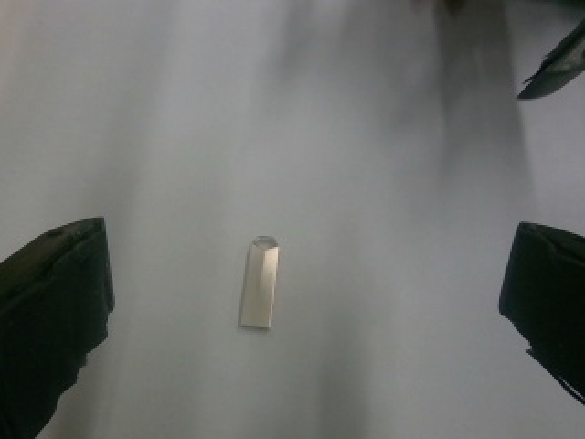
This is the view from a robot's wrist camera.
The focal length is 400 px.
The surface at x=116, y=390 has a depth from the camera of 15cm.
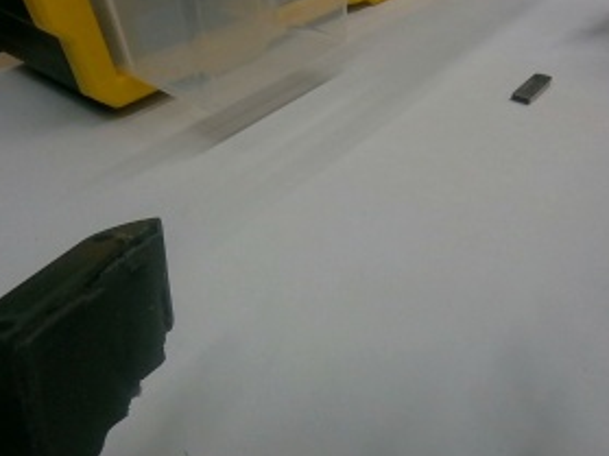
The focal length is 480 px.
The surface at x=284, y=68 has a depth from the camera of 29cm.
